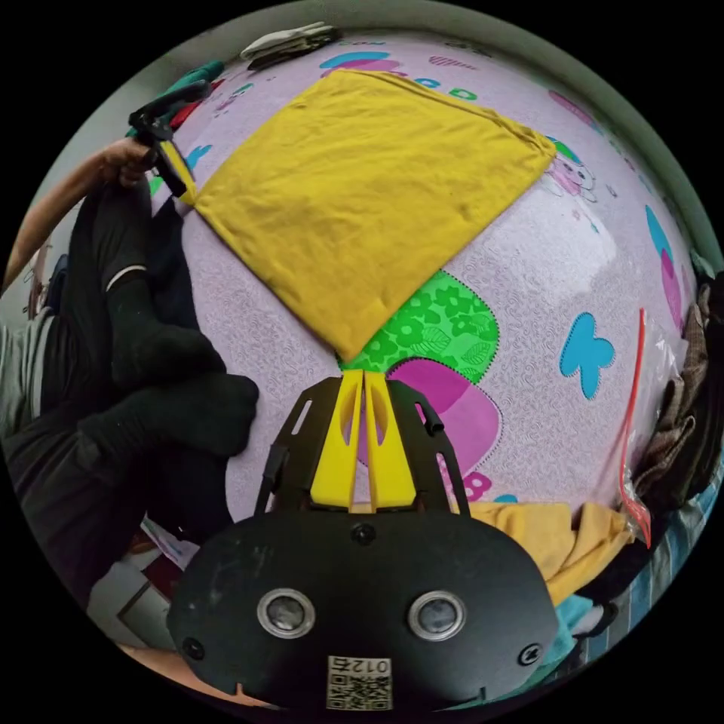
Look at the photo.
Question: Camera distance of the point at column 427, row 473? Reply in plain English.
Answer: The z-distance from the camera to the point at column 427, row 473 is 65 millimeters.

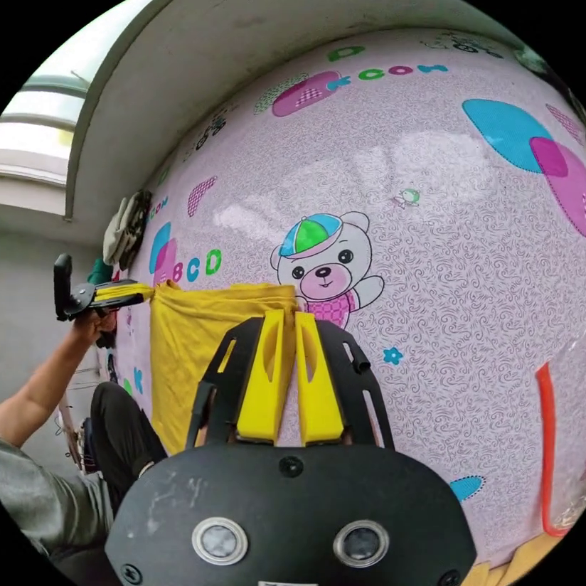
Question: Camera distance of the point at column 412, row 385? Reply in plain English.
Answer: The z-distance from the camera to the point at column 412, row 385 is 133 millimeters.

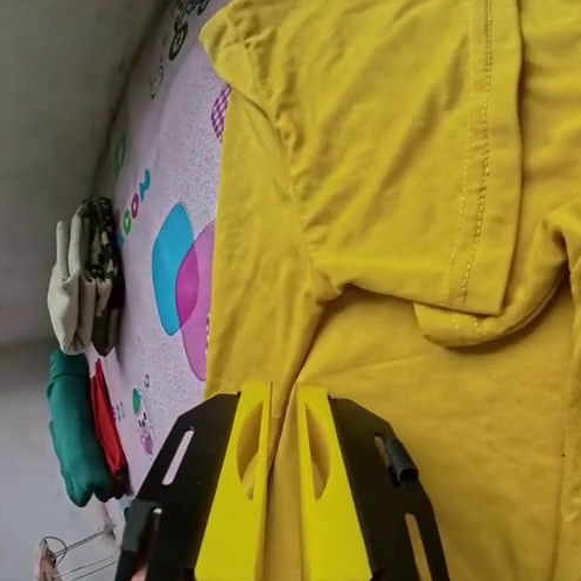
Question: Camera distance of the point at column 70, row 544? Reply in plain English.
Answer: The z-distance from the camera to the point at column 70, row 544 is 1095 millimeters.

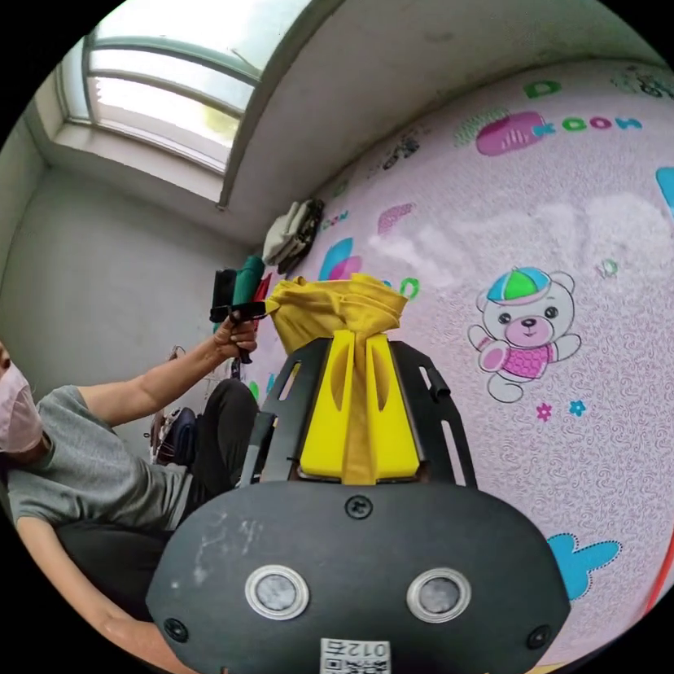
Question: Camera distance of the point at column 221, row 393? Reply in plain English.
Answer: The z-distance from the camera to the point at column 221, row 393 is 624 millimeters.

